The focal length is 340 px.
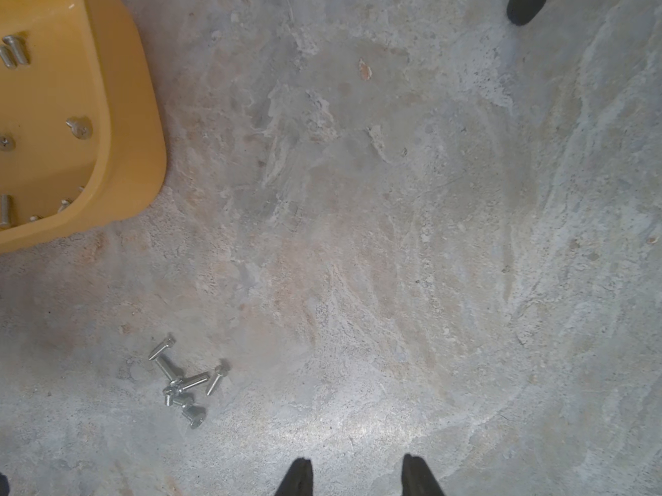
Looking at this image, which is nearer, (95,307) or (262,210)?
(262,210)

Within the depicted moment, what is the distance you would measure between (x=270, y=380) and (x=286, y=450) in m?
0.050

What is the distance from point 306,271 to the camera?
0.787ft

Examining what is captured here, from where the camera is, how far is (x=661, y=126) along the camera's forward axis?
0.194 m

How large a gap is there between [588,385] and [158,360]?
30.4 cm

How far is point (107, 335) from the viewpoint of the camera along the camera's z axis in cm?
27.3

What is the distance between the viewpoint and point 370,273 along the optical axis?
231 millimetres

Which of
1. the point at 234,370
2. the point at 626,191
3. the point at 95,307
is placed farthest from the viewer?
the point at 95,307

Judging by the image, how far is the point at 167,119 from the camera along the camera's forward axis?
0.849 ft

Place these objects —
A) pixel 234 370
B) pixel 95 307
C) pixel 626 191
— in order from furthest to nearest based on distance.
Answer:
1. pixel 95 307
2. pixel 234 370
3. pixel 626 191

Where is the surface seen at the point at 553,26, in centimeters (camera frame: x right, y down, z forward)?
(13.5, -12.4, 20.6)

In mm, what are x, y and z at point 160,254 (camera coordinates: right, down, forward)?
(-124, 6, 262)

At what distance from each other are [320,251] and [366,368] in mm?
83

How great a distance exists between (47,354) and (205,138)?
207 mm

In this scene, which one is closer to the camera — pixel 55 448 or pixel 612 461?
pixel 612 461

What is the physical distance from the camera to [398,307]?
22.7 cm

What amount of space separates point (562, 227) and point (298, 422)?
21.8cm

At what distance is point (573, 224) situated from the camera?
0.670 ft

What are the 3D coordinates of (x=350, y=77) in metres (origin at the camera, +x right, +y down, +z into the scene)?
(0.013, -0.102, 0.232)

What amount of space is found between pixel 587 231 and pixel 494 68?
112 mm

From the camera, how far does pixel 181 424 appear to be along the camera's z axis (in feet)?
0.858

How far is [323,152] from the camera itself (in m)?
0.236

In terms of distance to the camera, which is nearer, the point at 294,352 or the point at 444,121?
the point at 444,121
